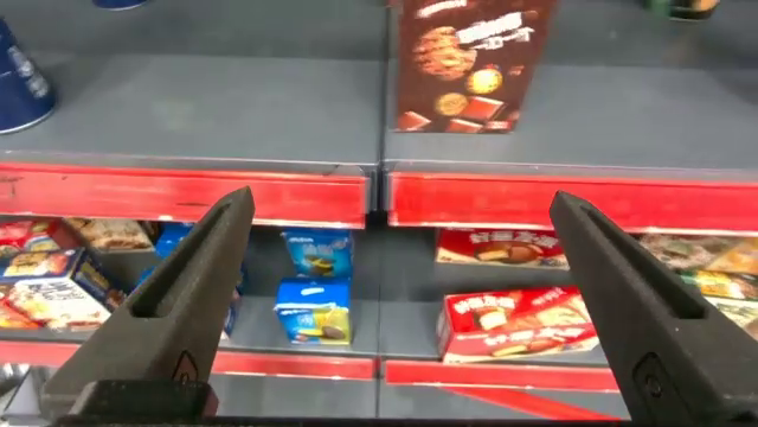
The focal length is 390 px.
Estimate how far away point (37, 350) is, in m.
0.572
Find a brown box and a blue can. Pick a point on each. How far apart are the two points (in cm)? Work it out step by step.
Brown box: at (471, 40), depth ≈ 25.3 cm
Blue can: at (27, 95), depth ≈ 28.7 cm
Difference across the image ≈ 32.3 cm
Depth difference = 28.7 - 25.3 = 3.4 cm
Total distance = √(difference across the image² + depth difference²) = √(32.3² + 3.4²) = 32.5 cm
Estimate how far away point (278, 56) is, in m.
0.376
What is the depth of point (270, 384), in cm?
72.8
